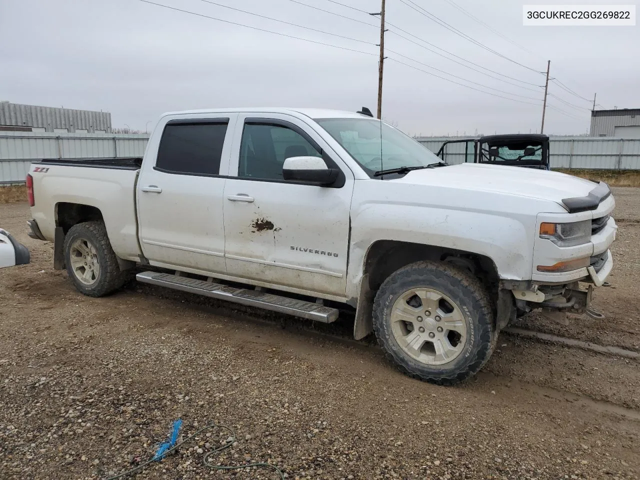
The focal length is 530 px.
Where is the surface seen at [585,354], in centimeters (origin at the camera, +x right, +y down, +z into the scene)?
(227, 98, 450)

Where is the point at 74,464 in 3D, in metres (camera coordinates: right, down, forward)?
(-1.38, 1.26, 2.96)

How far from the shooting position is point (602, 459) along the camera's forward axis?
2.99 m

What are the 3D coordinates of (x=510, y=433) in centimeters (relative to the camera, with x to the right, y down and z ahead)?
(117, 119, 324)

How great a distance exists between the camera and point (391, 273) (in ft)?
14.0

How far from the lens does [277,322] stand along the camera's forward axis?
526 cm

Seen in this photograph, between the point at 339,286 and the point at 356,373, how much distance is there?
27.0 inches

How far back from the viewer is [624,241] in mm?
9180

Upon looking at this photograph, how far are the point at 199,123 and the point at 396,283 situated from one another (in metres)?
2.54

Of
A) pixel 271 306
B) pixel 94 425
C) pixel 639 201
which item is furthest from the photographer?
pixel 639 201

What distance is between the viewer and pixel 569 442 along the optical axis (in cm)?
315

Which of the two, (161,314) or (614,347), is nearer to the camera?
(614,347)

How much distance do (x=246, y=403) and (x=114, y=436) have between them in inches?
33.2

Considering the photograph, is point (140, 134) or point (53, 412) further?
point (140, 134)

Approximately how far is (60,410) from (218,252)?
184 cm

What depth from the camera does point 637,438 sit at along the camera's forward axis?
3.23 metres

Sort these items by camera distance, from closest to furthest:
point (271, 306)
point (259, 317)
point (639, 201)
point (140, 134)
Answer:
point (271, 306) < point (259, 317) < point (639, 201) < point (140, 134)

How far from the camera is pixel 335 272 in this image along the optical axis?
13.7ft

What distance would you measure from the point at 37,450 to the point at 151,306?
9.12 feet

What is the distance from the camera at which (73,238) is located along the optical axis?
601 cm

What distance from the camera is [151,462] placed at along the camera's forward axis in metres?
2.96

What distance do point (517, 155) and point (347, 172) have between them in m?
8.12
